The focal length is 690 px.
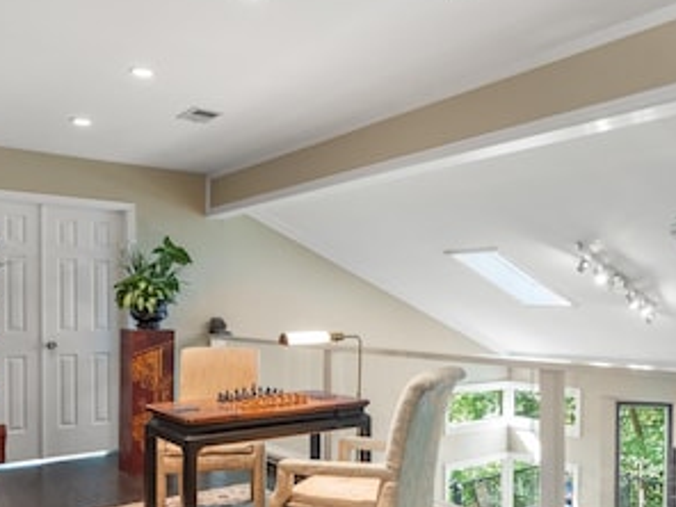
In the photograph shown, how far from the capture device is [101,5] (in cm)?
329

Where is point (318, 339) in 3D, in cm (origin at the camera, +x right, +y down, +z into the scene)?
(-9, 47, 374)

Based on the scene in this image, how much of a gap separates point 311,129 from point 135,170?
2.20 metres

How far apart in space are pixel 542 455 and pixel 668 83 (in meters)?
1.86

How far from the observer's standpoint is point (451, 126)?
4.05 metres

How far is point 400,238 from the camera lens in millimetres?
6552

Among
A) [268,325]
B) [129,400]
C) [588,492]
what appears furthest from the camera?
[268,325]

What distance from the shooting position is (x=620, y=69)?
3077mm

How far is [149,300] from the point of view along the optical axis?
5.88 m

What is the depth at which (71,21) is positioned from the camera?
3490mm

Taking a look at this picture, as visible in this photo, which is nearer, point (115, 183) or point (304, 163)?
point (304, 163)

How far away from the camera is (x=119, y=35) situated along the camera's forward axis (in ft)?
11.9

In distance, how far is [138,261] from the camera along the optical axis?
6185 mm

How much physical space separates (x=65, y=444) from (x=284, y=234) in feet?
9.10

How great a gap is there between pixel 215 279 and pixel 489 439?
3.19 metres

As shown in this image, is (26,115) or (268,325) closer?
(26,115)

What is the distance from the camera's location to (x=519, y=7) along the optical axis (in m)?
2.99

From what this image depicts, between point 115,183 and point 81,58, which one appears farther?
point 115,183

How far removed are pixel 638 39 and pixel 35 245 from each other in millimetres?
5026

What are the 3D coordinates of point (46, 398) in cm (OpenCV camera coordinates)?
(-234, 122, 607)

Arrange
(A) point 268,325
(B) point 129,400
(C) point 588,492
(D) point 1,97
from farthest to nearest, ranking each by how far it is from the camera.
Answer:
(A) point 268,325, (B) point 129,400, (D) point 1,97, (C) point 588,492

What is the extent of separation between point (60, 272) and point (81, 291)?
220mm

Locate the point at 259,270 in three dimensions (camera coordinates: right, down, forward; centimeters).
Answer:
(-74, 19, 714)
